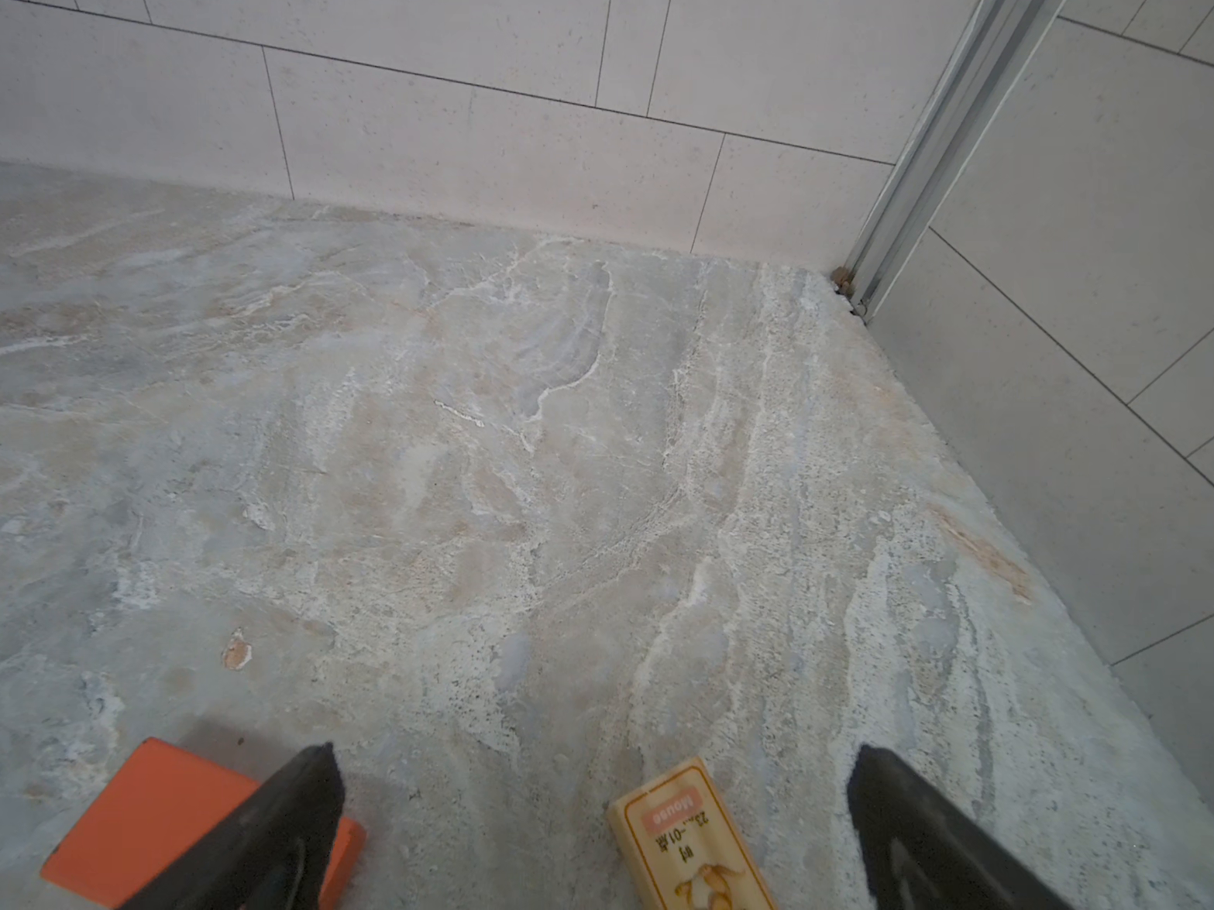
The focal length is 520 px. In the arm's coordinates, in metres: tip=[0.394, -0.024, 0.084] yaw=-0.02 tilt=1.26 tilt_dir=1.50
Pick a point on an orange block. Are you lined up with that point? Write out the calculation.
Orange block: pixel (148, 810)
Going straight down, the gripper lands at: (543, 873)
Error right in the image ≈ -0.099 m
Error up in the image ≈ 0.008 m
Image right, in the arm's axes = (cos(yaw), sin(yaw)) = (cos(-0.02), sin(-0.02)) = (1.000, -0.020)
Image up, in the arm's axes = (-sin(yaw), cos(yaw)) = (0.020, 1.000)
Move = error right × image right + error up × image up = -0.099 × (1.000, -0.020) + 0.008 × (0.020, 1.000) = (-0.099, 0.010) m
New position = tip + move = (0.394, -0.024) + (-0.099, 0.010) = (0.295, -0.014) m
Length of the move = √((-0.099)² + 0.010²) = 0.100 m
Lined up (within 0.02 m)? 0.100 ≥ 0.02, so no
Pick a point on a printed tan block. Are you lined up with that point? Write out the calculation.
Printed tan block: pixel (686, 850)
Going straight down, the gripper lands at: (543, 873)
Error right in the image ≈ 0.037 m
Error up in the image ≈ 0.003 m
Image right, in the arm's axes = (cos(yaw), sin(yaw)) = (cos(-0.02), sin(-0.02)) = (1.000, -0.020)
Image up, in the arm's axes = (-sin(yaw), cos(yaw)) = (0.020, 1.000)
Move = error right × image right + error up × image up = 0.037 × (1.000, -0.020) + 0.003 × (0.020, 1.000) = (0.037, 0.002) m
New position = tip + move = (0.394, -0.024) + (0.037, 0.002) = (0.431, -0.022) m
Length of the move = √(0.037² + 0.002²) = 0.037 m
Lined up (within 0.02 m)? 0.037 ≥ 0.02, so no
